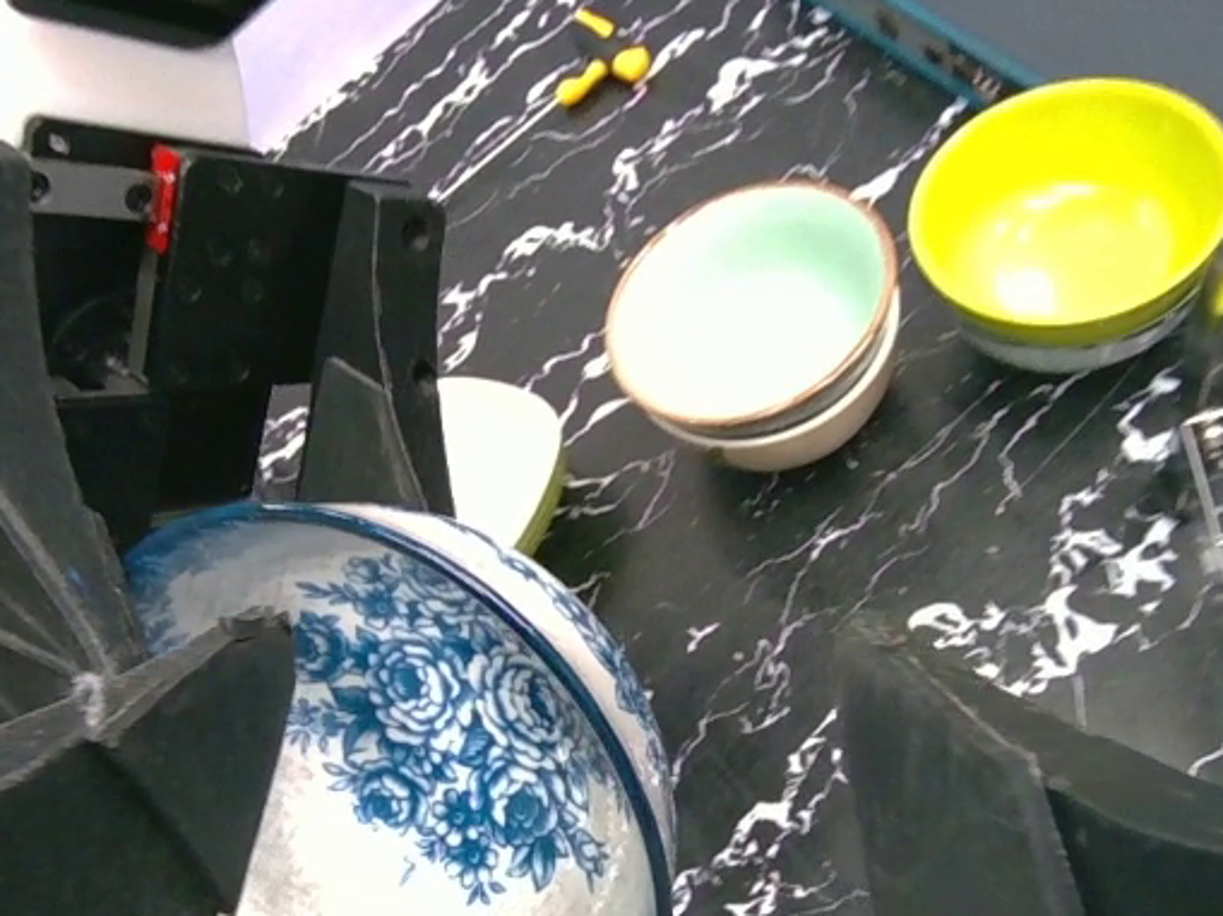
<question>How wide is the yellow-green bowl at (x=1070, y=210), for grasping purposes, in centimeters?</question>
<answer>approx. 11.7 cm</answer>
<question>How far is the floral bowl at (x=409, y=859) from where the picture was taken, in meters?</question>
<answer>approx. 0.217 m</answer>
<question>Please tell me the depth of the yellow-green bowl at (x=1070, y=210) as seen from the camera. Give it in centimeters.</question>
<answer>approx. 42.7 cm</answer>
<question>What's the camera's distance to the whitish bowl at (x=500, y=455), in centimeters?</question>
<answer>approx. 47.4 cm</answer>
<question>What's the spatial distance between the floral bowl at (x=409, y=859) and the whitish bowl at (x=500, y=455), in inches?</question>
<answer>approx. 10.8 in</answer>
